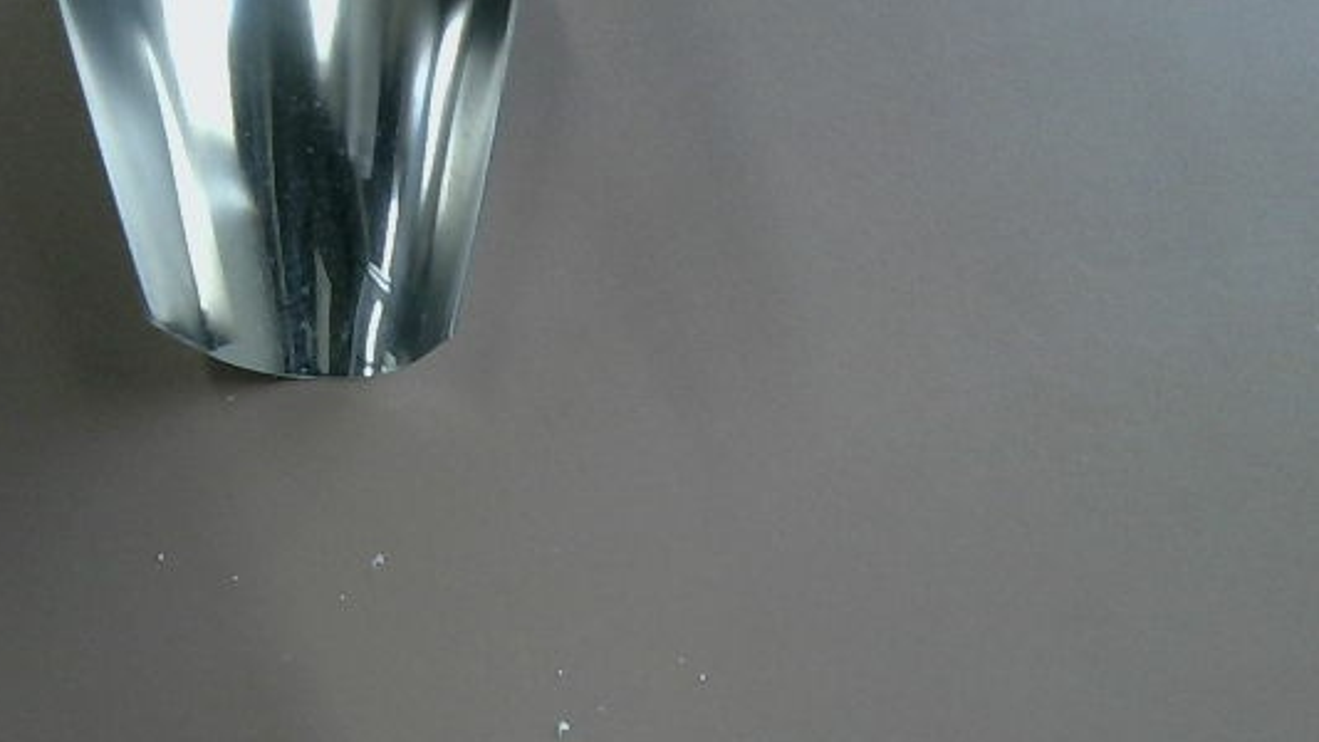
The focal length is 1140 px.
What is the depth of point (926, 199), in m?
0.283
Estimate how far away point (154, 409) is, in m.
0.278
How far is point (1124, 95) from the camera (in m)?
0.284
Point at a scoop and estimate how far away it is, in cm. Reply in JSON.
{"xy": [293, 58], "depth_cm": 24.5}
